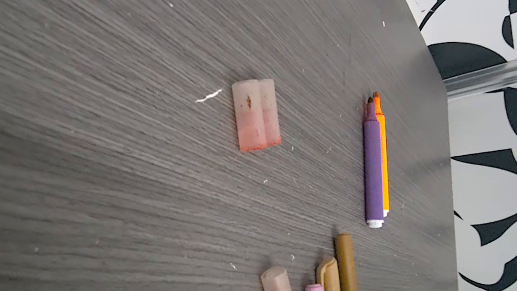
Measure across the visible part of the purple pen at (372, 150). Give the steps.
Physical span: about 12.0 cm
Edge pixels: (371, 101), (374, 228)
Span in pixels = sqrt((374 - 371)^2 + (228 - 101)^2) = 127 px
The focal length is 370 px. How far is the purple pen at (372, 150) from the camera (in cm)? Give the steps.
Distance from the camera = focal length * physical span / span in pixels = 370 * 12.0 / 127 = 35.0 cm
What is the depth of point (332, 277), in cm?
26.9
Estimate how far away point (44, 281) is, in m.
0.126
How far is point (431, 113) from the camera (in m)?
0.646
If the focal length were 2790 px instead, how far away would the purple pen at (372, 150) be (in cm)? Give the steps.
Distance from the camera = focal length * physical span / span in pixels = 2790 * 12.0 / 127 = 263.6 cm
